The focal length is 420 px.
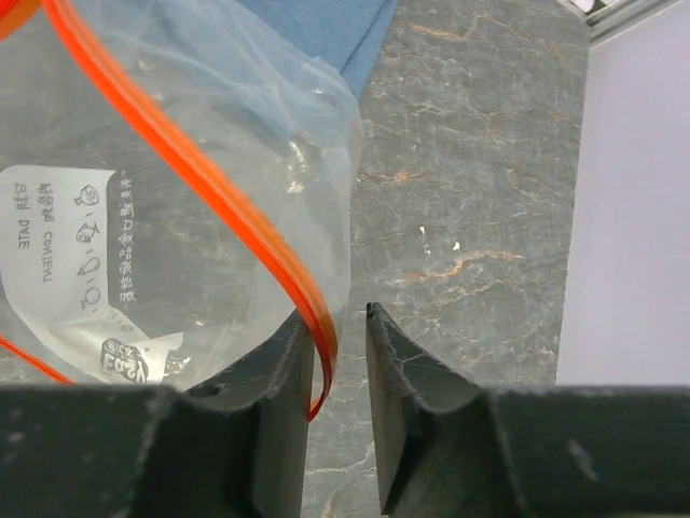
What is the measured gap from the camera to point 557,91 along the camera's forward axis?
0.550m

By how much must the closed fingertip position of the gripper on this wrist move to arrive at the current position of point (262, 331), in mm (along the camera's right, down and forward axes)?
(-66, 42, 197)

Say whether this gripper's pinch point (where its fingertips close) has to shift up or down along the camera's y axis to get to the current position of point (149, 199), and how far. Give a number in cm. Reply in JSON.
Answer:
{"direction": "up", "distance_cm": 6.3}

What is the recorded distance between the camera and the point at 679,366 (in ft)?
1.405

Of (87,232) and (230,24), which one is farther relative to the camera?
(230,24)

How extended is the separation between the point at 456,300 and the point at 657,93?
1.265 feet

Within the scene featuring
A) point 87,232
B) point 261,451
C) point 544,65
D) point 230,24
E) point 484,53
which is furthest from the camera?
point 544,65

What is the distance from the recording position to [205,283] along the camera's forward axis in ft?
1.079

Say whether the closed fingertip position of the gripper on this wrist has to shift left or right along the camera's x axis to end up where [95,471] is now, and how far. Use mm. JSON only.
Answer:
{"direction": "left", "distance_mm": 16}

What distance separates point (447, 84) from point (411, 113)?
0.220 feet

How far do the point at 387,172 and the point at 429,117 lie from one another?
86mm

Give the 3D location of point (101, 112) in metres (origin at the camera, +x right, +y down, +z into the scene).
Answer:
(-0.178, -0.108, 0.305)

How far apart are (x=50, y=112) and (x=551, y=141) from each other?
533mm

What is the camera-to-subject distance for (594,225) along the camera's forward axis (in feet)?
1.796

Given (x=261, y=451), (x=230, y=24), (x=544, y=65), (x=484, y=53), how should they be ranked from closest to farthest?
(x=261, y=451)
(x=230, y=24)
(x=484, y=53)
(x=544, y=65)

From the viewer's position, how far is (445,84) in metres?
0.461

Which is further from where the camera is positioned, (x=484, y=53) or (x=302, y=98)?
(x=484, y=53)

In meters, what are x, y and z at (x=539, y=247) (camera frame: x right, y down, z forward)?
(0.237, -0.015, 0.511)

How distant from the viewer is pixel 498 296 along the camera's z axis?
472 mm

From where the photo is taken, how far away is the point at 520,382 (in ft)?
1.567

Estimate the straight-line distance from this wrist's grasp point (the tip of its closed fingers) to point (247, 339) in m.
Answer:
0.211

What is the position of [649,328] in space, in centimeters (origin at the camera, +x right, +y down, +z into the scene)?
(33.8, 7.6, 46.2)

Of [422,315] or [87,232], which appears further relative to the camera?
[422,315]

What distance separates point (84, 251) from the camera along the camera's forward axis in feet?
0.959

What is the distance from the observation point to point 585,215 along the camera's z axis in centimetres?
55.3

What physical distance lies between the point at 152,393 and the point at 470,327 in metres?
0.446

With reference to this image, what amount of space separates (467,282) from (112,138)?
0.355 m
